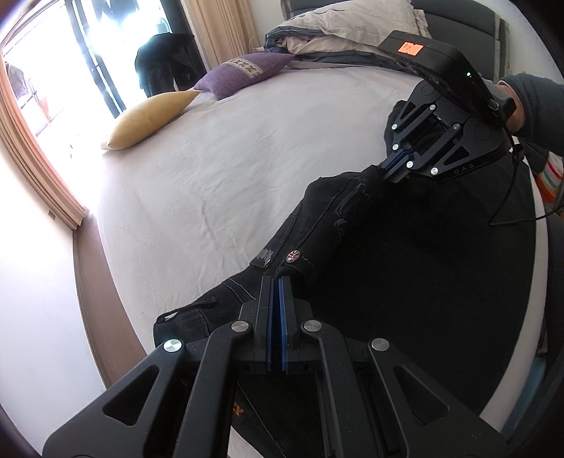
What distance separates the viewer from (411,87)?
655 millimetres

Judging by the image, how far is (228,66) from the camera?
2.713 feet

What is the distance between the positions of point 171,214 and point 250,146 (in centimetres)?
24.0

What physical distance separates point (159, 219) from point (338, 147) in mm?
407

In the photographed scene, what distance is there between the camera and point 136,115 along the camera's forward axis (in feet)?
2.113

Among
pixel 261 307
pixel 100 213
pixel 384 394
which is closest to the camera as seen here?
pixel 384 394

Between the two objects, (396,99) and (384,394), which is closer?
(384,394)

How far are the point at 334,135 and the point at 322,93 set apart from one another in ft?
1.006

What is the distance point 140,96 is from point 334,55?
204.5 cm

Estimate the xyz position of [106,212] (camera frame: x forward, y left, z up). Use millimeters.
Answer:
(462, 475, 44)

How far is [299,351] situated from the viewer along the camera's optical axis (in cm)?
6.7

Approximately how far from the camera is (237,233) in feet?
1.115

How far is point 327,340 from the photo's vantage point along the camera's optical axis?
0.067 m

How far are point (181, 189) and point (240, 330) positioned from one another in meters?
0.433

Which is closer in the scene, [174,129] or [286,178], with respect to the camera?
[286,178]

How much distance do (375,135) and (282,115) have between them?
0.275 meters

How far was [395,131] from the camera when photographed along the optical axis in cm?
21.7

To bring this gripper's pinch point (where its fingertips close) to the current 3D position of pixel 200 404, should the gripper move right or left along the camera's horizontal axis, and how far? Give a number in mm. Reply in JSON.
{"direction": "left", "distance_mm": 19}

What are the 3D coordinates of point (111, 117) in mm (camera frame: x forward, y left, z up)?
(1603, 1805, 1206)

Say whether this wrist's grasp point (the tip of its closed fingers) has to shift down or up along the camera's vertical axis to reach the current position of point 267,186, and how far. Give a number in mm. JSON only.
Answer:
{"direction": "up", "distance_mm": 110}

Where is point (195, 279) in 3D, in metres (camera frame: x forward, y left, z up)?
(0.303, 0.123, -0.077)

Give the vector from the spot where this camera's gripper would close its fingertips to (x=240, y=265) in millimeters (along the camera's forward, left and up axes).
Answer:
(174, 53, -18)

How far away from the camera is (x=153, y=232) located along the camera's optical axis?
14.82 inches

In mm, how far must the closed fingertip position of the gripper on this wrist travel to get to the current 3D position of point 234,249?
203

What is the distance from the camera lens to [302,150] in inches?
17.69

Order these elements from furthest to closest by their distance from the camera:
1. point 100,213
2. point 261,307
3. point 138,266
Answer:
1. point 100,213
2. point 138,266
3. point 261,307
